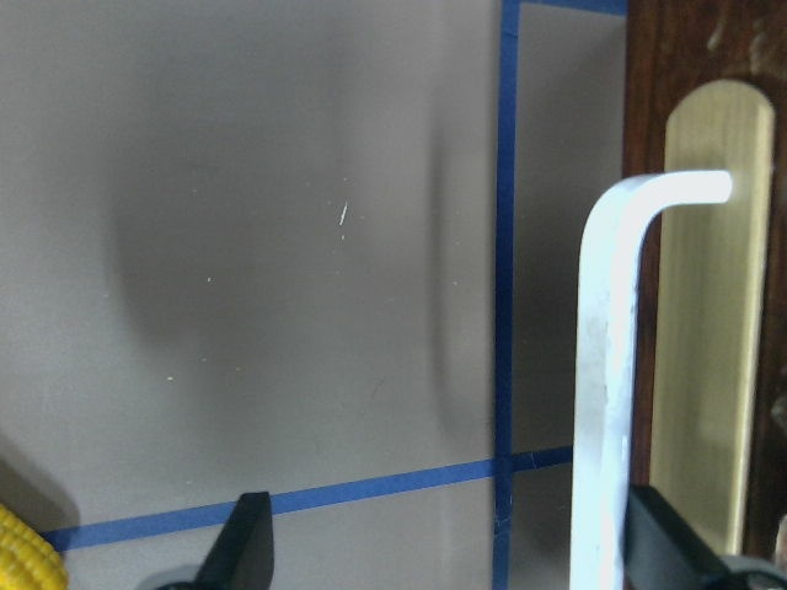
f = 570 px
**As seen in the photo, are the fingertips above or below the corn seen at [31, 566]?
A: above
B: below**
A

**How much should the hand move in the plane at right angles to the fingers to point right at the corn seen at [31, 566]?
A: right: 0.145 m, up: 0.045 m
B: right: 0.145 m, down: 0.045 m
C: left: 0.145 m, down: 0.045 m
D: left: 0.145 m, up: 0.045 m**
C

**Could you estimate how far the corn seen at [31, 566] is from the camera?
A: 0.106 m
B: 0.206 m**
B

